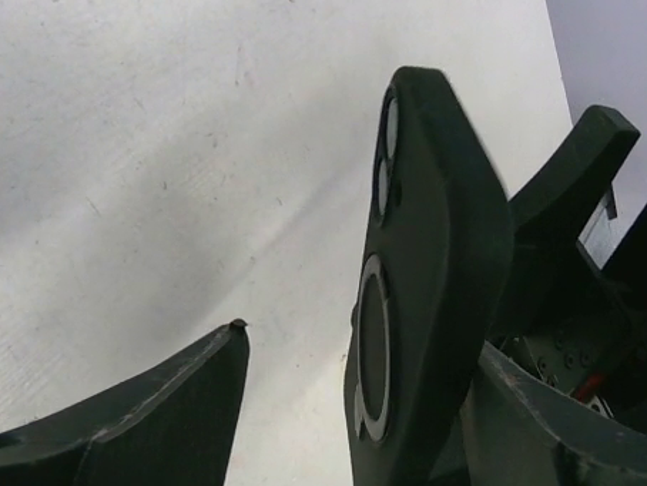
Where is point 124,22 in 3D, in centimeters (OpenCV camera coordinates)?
(-9.0, -10.0, 26.7)

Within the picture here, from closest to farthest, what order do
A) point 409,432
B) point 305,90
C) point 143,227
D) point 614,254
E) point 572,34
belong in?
point 409,432
point 614,254
point 143,227
point 305,90
point 572,34

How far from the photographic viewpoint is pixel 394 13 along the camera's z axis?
0.398 m

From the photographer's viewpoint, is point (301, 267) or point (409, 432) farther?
point (301, 267)

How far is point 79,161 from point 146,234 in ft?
0.143

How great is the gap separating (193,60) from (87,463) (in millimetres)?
252

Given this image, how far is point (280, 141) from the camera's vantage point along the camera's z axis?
0.331 metres

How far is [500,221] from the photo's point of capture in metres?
0.111

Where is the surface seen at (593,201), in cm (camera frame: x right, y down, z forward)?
(9.7, -1.5, 19.4)

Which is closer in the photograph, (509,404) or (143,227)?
(509,404)

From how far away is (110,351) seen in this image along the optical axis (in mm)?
265

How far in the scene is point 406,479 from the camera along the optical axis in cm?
14.6

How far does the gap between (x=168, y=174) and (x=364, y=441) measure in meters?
0.169

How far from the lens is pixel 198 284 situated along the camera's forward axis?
297 mm

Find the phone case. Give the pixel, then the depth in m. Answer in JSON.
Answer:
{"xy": [435, 300], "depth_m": 0.111}

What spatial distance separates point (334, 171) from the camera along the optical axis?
0.362m

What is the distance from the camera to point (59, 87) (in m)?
0.248

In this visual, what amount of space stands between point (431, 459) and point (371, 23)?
12.42 inches
